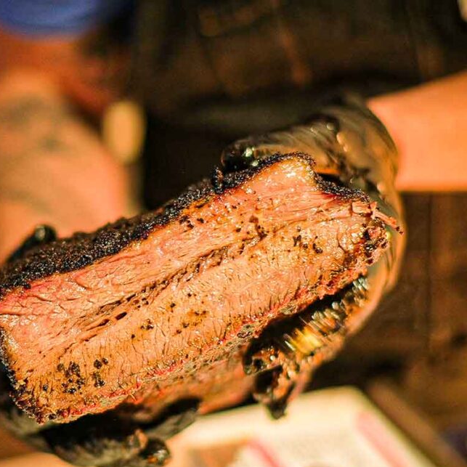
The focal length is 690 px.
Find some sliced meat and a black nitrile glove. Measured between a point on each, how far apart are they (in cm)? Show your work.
Sliced meat: at (176, 290), depth ≈ 31.7 cm
Black nitrile glove: at (347, 309), depth ≈ 32.1 cm
Offset across the image ≈ 8.0 cm
Depth offset = 32.1 − 31.7 = 0.4 cm
Straight-line distance = √(offset across the image² + depth offset²) = √(8.0² + 0.4²) = 8.0 cm
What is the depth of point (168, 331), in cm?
31.4
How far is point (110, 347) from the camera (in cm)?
31.6
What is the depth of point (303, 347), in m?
0.320
